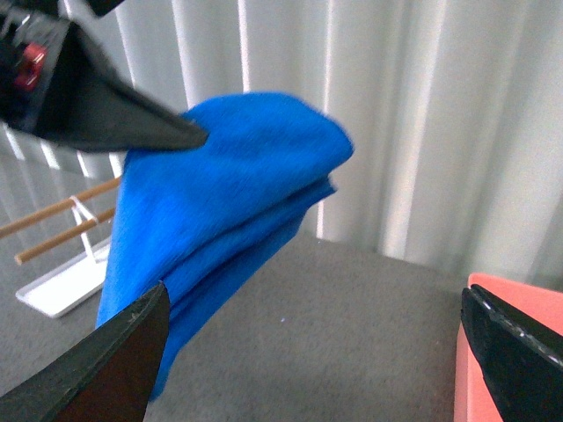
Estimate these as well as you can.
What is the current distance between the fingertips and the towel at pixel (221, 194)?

94 millimeters

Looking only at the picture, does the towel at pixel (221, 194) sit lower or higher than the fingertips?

higher

